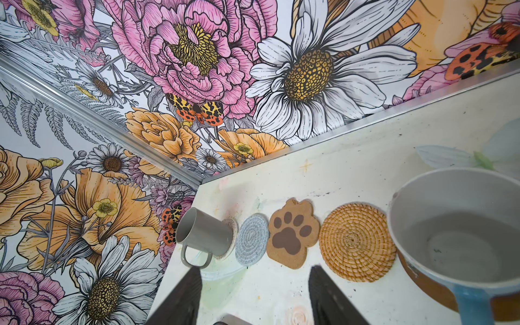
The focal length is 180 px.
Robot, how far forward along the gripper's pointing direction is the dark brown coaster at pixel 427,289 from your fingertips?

Approximately 59 millimeters.

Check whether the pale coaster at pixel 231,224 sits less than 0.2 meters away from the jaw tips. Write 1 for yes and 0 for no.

0

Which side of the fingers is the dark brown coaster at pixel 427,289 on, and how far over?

Best guess: 190 millimeters to the right.

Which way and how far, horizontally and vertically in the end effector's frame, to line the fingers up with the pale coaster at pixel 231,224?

Shift 58 millimeters to the left and 255 millimeters down.

